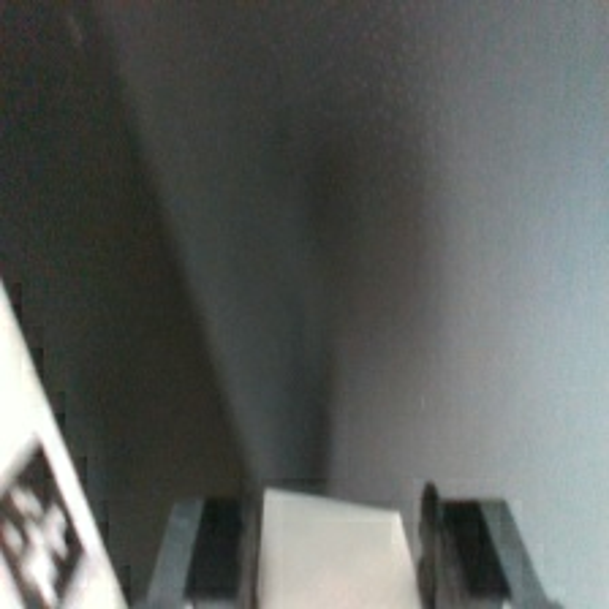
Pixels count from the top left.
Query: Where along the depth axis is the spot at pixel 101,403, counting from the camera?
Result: 10.8 centimetres
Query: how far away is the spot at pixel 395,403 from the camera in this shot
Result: 11.0 centimetres
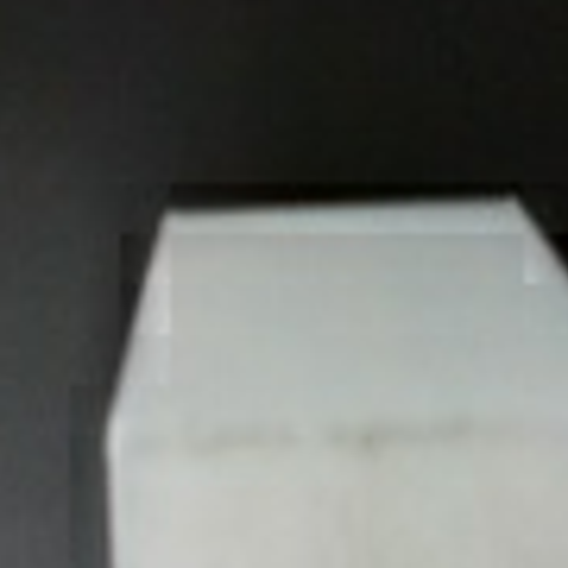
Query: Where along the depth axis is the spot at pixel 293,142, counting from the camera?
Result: 9.8 centimetres
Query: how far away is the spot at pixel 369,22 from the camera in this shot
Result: 9.6 centimetres
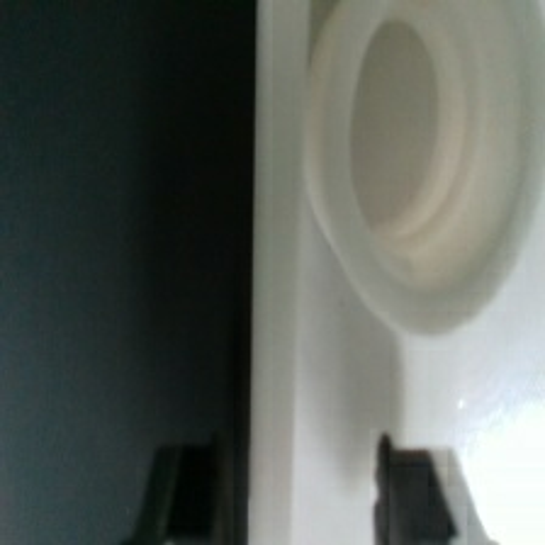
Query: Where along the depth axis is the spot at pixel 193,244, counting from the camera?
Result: 8.3 centimetres
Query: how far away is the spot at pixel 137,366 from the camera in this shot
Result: 8.6 centimetres
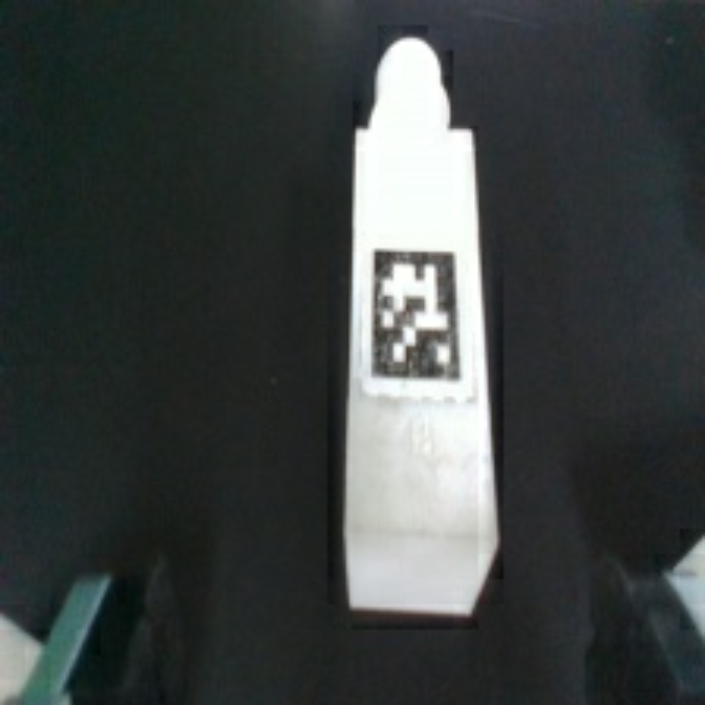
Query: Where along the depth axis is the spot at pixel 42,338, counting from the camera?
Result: 14.9 centimetres
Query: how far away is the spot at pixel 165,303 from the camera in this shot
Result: 15.1 centimetres
